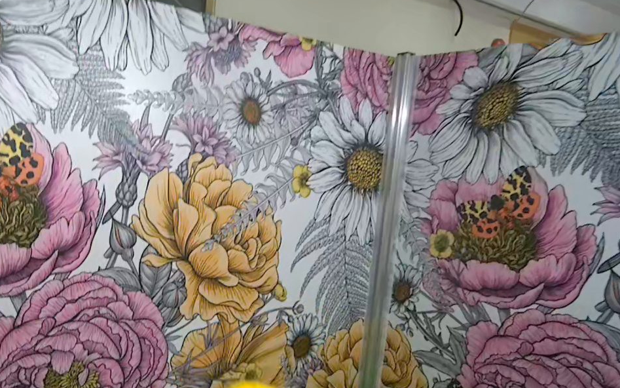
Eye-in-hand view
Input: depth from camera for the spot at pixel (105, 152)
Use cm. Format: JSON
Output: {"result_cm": 68.9}
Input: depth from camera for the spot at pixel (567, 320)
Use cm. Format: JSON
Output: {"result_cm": 86.5}
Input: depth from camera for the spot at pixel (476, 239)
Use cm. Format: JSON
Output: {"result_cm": 98.3}
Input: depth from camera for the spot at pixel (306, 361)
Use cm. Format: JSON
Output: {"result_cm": 104.5}
